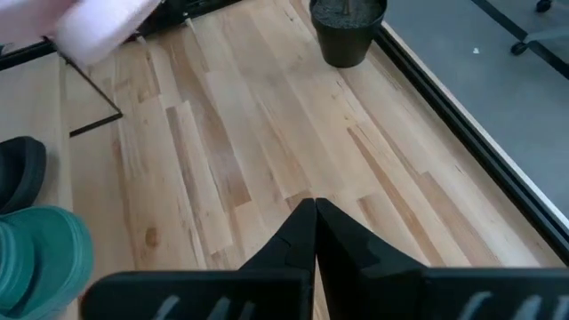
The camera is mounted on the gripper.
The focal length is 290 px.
farther from camera (pixel (498, 257) vs pixel (374, 257)) ... pixel (498, 257)
viewer distance to pixel (397, 122) ... 469 mm
pixel (523, 193) distance from pixel (435, 107) ... 174 mm
proximity winner pixel (523, 193) vs pixel (435, 107) ... pixel (523, 193)
